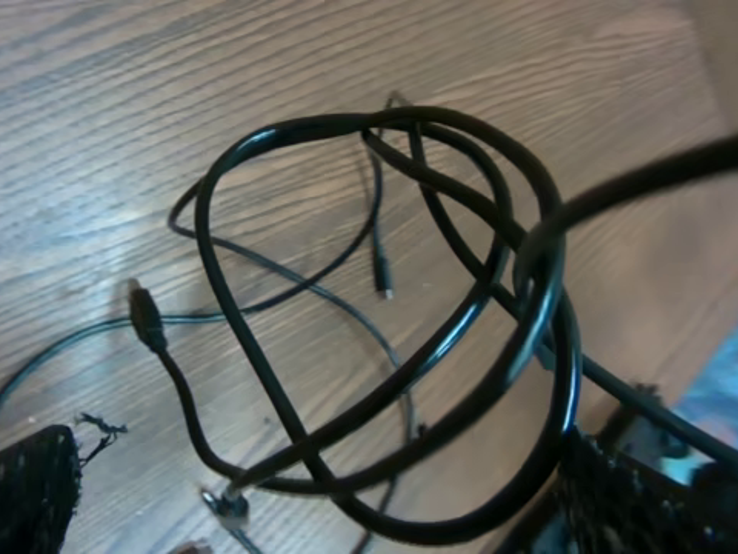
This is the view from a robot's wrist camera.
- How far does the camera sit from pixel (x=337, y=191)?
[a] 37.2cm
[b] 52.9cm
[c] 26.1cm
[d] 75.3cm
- [a]
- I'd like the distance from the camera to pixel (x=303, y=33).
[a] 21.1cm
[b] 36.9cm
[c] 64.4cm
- [b]
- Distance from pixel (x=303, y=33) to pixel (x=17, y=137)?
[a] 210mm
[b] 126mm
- [a]
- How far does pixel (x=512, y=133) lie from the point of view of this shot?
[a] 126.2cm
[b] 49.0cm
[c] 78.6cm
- [b]
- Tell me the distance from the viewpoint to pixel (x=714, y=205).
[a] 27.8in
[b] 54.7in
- [a]
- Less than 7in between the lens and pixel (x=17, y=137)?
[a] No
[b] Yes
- [a]
